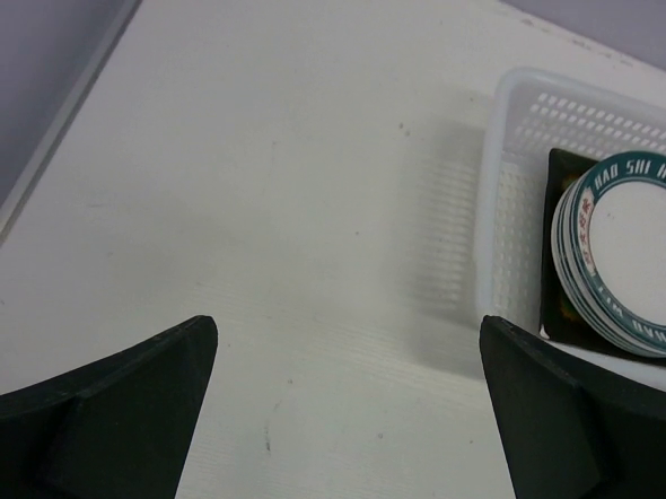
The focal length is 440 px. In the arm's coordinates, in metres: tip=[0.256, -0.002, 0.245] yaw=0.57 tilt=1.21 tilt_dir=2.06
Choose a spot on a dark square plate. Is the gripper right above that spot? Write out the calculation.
Dark square plate: at (561, 172)
Spot straight below the gripper: (294, 384)
Error right in the image: about 0.254 m
Error up in the image: about 0.208 m
Image right, in the arm's axes = (cos(yaw), sin(yaw)) = (cos(0.57), sin(0.57)) = (0.842, 0.540)
Image up, in the arm's axes = (-sin(yaw), cos(yaw)) = (-0.540, 0.842)
Move = error right * image right + error up * image up = 0.254 * (0.842, 0.540) + 0.208 * (-0.540, 0.842) = (0.102, 0.312) m
Target = tip + move = (0.256, -0.002) + (0.102, 0.312) = (0.358, 0.310) m
Distance to move = sqrt(0.102^2 + 0.312^2) = 0.328 m
Lined up (within 0.02 m)? 0.328 >= 0.02, so no
